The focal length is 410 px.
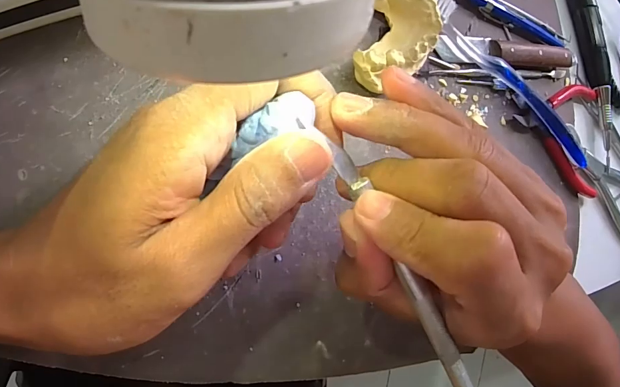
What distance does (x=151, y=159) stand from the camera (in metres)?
0.103

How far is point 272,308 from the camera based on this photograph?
7.48 inches

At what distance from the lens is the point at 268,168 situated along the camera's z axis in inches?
4.54

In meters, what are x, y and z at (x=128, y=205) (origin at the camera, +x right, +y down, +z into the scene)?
(-0.047, 0.004, 0.099)

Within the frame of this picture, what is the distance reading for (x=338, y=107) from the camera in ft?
0.427

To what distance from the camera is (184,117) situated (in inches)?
4.25

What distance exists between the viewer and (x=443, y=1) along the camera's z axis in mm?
216

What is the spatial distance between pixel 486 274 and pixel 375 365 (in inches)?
5.30

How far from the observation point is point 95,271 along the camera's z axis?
98mm

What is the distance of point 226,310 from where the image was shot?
0.182 metres

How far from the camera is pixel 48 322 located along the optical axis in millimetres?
98

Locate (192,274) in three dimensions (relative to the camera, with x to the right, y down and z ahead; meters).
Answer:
(-0.030, 0.022, 0.105)

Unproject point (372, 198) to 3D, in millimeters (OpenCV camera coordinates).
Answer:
(19, 2, 123)
